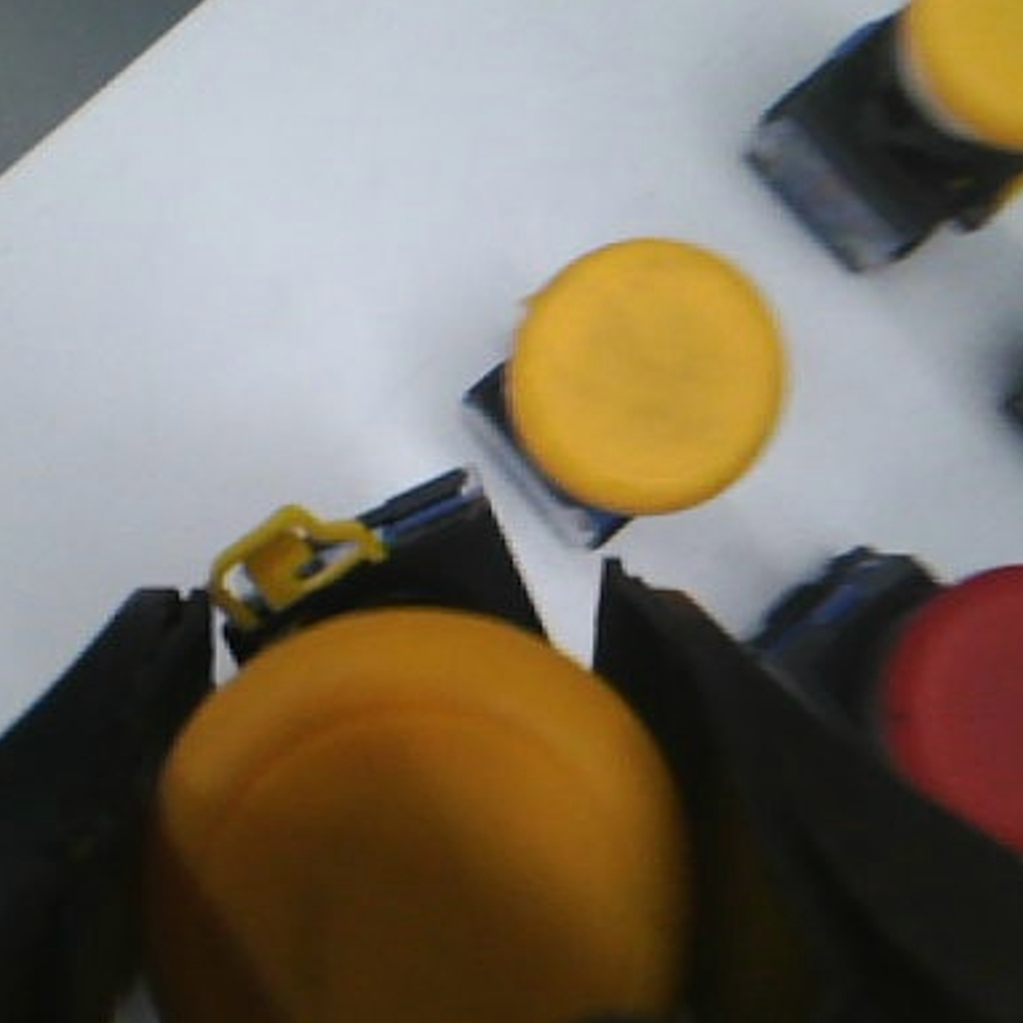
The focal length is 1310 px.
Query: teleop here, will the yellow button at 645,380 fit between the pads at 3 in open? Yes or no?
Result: Yes
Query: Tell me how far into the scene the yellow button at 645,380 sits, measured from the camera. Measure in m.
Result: 0.17 m
